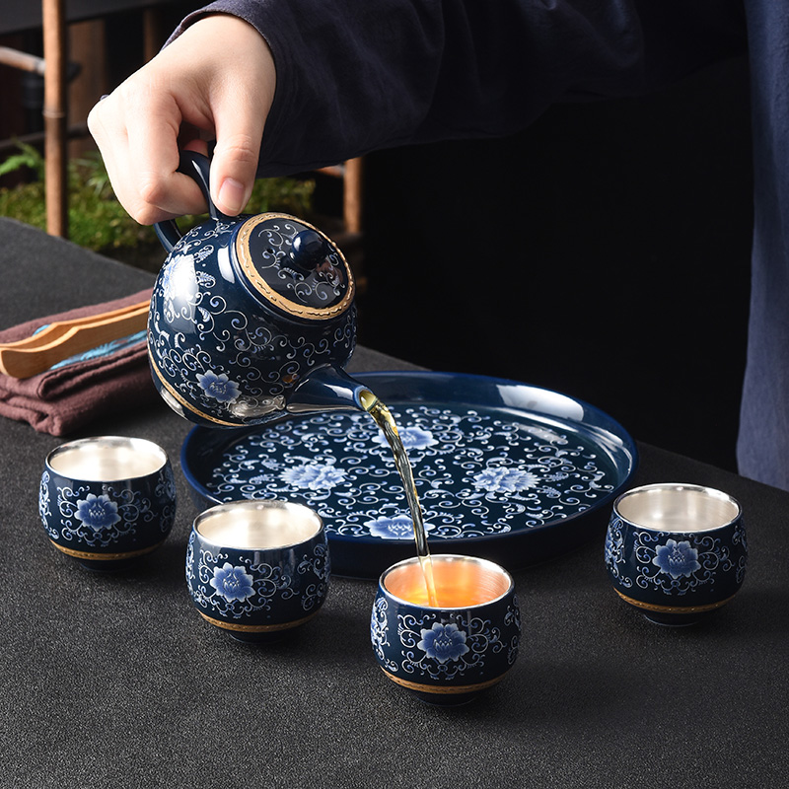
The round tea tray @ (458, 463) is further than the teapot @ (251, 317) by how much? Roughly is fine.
202 mm
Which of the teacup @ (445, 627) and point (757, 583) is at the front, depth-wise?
the teacup @ (445, 627)
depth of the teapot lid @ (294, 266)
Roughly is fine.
767 mm
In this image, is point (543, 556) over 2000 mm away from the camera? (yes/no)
no
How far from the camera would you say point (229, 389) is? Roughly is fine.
775 mm
